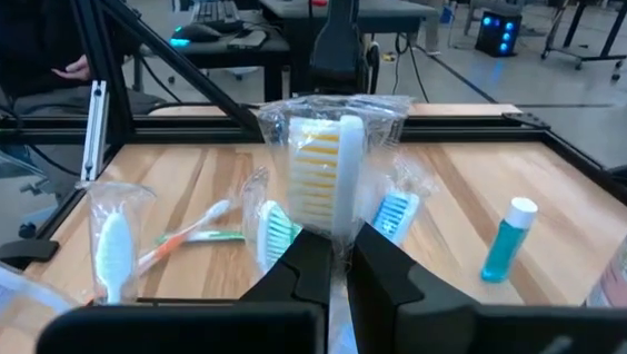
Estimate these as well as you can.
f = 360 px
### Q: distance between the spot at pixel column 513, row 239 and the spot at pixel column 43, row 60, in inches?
54.9 in.

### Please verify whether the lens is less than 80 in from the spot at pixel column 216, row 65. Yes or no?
Yes.

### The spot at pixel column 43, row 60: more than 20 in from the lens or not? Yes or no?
Yes.

